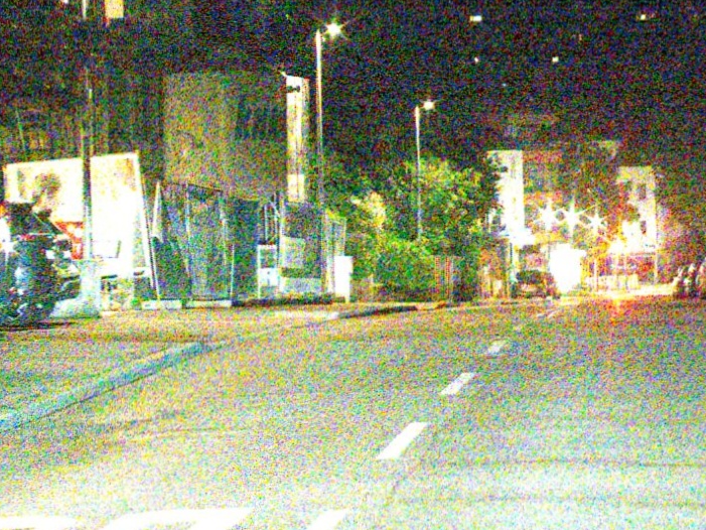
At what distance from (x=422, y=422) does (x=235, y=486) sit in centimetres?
435

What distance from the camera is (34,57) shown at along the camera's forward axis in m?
35.8

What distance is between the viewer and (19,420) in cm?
2388

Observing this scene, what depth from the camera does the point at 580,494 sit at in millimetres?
16455

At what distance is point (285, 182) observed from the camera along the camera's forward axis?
69395 millimetres

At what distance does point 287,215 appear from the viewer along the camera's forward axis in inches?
2536

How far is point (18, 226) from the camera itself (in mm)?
37831

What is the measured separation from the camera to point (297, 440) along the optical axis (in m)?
20.7

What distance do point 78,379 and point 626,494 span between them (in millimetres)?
11433

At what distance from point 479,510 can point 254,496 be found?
1711mm

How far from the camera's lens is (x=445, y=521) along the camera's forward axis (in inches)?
595

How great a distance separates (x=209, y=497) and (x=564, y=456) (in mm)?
2324

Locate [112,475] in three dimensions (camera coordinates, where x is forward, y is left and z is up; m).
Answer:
(18.76, 1.30, -1.13)

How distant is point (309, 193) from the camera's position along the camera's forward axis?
7044 cm

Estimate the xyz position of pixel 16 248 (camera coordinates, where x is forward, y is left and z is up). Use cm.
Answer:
(3790, 366, 18)

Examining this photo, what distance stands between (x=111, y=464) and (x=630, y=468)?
3.24 meters

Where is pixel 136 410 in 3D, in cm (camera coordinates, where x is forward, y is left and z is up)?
(2482, 154, -104)
